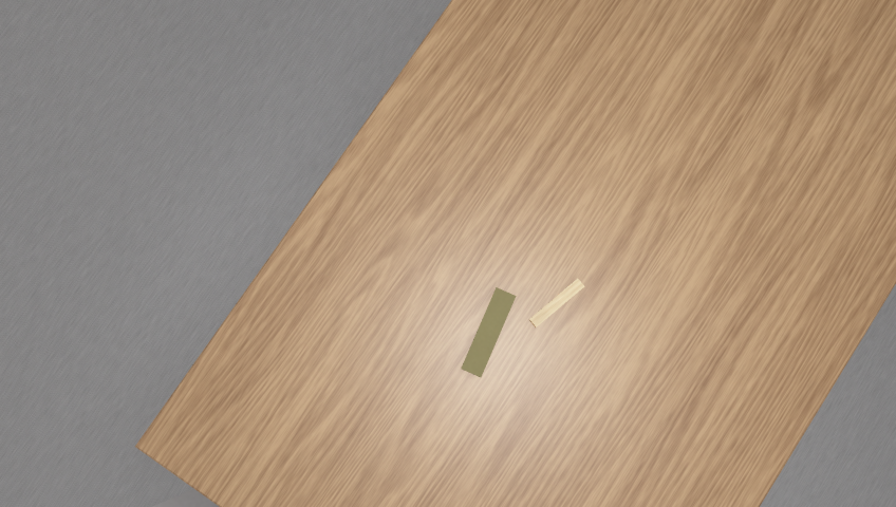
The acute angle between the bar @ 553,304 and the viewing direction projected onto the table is 50 deg.
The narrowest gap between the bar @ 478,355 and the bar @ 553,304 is 22 millimeters.
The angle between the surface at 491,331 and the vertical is 90 deg.
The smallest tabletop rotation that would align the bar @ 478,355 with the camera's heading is 23 deg.
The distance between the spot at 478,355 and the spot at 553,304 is 97 millimeters.
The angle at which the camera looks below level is 82 deg.
